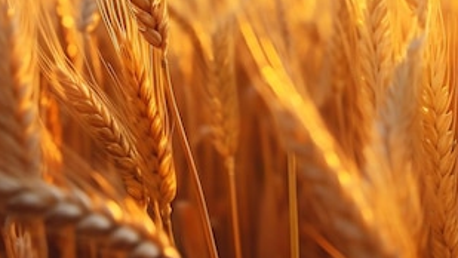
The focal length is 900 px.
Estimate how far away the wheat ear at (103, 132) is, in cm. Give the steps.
Edge pixels: (50, 66), (147, 199)
Actual span ≈ 6.0 cm
Apparent span = √((147 − 50)² + (199 − 66)²) = 165 px
Depth = focal length × actual span ÷ apparent span = 900 × 6.0 ÷ 165 = 32.7 cm
